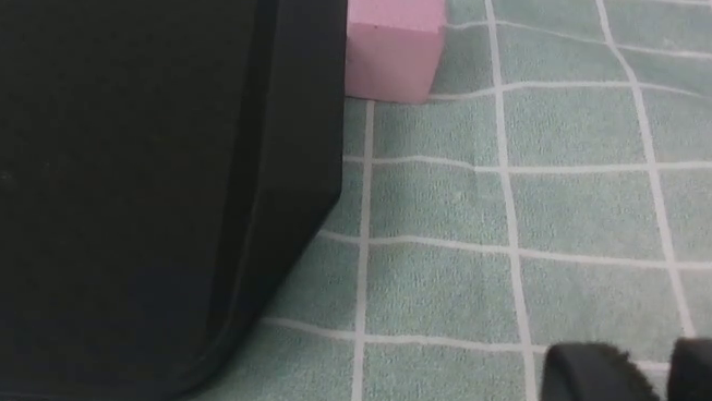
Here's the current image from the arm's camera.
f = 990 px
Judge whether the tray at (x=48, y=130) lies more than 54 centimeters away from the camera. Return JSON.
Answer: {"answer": false}
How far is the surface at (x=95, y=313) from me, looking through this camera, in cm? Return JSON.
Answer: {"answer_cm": 29.5}
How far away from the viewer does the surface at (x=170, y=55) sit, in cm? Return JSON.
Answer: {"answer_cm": 39.0}
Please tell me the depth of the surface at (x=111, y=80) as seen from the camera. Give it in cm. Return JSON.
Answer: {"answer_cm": 37.5}
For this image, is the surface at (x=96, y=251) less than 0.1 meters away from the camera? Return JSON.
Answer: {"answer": false}
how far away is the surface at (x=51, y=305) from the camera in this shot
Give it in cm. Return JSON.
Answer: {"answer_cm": 29.6}
